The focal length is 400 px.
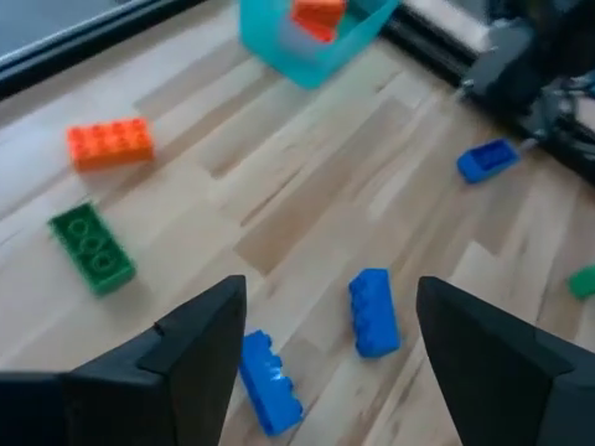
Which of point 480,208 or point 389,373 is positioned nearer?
point 389,373

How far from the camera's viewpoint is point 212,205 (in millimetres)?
353

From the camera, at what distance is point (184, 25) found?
1.496 ft

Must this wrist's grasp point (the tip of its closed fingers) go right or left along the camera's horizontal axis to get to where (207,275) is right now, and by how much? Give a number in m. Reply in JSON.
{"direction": "left", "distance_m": 0.083}

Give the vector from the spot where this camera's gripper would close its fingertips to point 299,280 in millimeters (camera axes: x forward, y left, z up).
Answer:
(229, 10, -28)

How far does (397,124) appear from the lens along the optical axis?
466 mm

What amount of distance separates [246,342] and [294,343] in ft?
0.172

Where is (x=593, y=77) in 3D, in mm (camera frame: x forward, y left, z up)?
(454, -340, 168)

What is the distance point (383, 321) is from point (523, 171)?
0.309 metres

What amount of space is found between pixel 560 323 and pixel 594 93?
0.284m

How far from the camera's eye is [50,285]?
0.941ft

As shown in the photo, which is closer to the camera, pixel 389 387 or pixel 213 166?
pixel 389 387

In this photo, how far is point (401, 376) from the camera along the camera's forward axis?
319mm

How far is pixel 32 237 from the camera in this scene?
30.0 cm

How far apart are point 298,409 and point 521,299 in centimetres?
25.8

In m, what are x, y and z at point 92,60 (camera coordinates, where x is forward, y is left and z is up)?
(0.397, 0.202, 0.161)

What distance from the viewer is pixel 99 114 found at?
369mm

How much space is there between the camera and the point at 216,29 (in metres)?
0.466

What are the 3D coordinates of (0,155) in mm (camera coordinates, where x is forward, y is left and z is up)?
(325, 240, 55)

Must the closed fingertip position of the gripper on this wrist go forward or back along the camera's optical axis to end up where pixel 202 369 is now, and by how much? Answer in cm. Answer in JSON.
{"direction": "back", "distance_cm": 4.0}

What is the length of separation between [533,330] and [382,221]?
319 mm

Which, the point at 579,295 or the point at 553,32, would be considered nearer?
the point at 579,295

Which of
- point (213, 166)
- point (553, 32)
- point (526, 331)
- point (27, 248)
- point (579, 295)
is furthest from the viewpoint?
point (553, 32)

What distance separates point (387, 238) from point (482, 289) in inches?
4.11

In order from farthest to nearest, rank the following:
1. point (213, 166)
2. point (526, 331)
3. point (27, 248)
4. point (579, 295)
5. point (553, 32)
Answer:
point (553, 32), point (579, 295), point (213, 166), point (27, 248), point (526, 331)

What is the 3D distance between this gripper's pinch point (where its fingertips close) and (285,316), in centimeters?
21.8

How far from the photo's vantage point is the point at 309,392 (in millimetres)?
295
